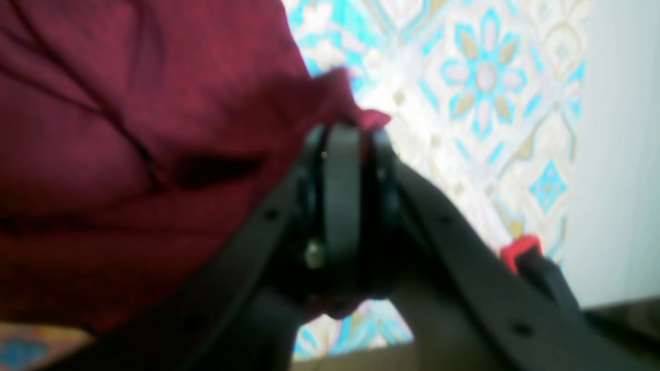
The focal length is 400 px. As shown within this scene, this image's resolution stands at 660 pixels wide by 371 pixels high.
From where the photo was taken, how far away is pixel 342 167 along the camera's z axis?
99mm

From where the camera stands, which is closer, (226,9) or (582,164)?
(226,9)

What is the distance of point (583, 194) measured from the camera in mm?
271

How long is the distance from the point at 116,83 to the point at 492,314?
0.144 m

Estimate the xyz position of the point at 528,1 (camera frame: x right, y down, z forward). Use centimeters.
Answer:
(12.0, -11.1, 23.1)

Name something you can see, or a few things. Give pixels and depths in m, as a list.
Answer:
- red clamp [520,248]: 0.251 m
- shirt [70,107]: 0.145 m

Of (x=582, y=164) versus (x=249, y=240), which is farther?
(x=582, y=164)

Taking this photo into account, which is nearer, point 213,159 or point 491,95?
point 213,159

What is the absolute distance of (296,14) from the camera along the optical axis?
184mm

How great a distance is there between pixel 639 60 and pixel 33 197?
1.206ft

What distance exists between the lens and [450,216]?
0.081 metres

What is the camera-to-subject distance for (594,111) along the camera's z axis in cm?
26.4

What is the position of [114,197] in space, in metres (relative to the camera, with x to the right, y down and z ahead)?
(-0.080, 0.004, 0.155)

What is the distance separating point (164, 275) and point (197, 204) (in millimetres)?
30

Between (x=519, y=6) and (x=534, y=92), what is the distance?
0.170 ft

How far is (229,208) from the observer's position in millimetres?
162

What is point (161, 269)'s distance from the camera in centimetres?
15.7

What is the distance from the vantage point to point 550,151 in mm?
253
